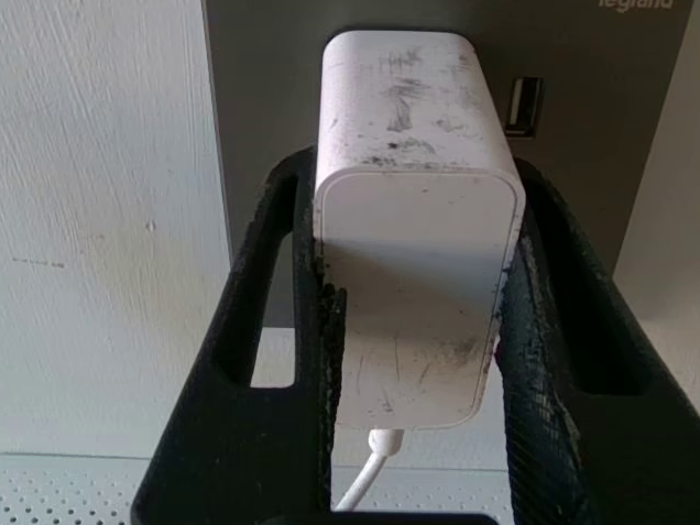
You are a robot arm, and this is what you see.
> Figure out the length of the adapter.
Roughly 0.068 metres at its longest.
> Of the router and the wall socket, which is a longer way from the camera?
I'd go with the router.
> Looking at the adapter, how wide is it?
Around 0.028 metres, I'd say.
> Give me the range from the camera to the adapter.
It's roughly 0.099 metres from the lens.
